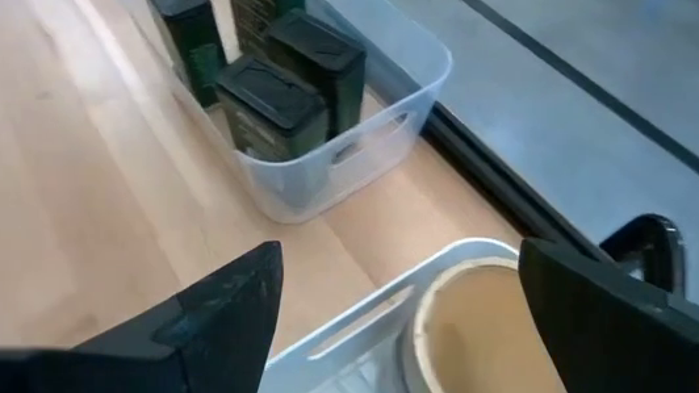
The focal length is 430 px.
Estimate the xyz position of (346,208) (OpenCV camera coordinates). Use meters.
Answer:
(-0.002, 0.008, 0.289)

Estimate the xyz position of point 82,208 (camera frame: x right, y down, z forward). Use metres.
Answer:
(-0.176, 0.008, 0.280)

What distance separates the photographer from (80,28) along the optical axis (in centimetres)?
37.2

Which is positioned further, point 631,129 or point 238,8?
point 631,129

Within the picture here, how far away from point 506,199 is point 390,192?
0.077 meters

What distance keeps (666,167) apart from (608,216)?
34.0 centimetres

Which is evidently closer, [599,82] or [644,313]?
[644,313]

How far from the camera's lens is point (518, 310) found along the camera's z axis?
0.465ft

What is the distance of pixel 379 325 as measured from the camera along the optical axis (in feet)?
0.704

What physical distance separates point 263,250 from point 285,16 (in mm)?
197

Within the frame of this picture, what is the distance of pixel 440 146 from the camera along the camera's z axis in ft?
1.047

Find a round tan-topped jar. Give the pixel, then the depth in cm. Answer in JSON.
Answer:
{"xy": [496, 337], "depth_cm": 14.2}

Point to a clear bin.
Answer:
(377, 121)

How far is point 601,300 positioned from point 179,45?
0.273 metres

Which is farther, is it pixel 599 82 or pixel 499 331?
pixel 599 82

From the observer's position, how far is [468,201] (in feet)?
0.969

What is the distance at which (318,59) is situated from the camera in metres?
0.236

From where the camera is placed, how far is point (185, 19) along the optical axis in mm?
259

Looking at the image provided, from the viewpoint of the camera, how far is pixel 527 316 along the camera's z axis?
5.56 inches
